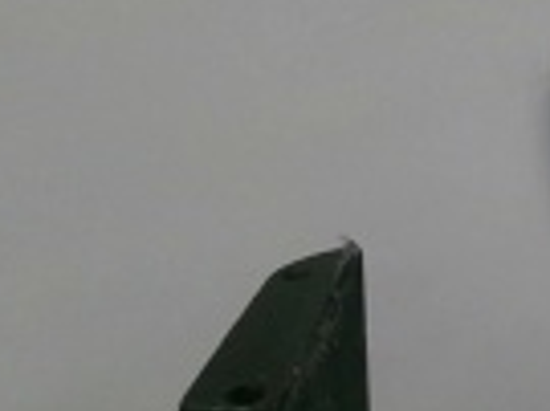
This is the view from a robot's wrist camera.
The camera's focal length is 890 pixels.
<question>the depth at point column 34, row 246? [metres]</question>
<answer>Roughly 0.241 metres.</answer>
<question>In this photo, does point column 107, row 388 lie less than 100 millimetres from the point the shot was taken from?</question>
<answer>Nope</answer>
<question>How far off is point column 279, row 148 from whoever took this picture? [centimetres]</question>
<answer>The camera is 25.4 centimetres from point column 279, row 148.</answer>
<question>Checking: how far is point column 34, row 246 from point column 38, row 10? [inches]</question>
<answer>Estimated: 4.1 inches.</answer>
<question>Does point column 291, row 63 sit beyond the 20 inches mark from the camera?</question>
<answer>Nope</answer>
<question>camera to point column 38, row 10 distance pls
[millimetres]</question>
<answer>The camera is 315 millimetres from point column 38, row 10.</answer>
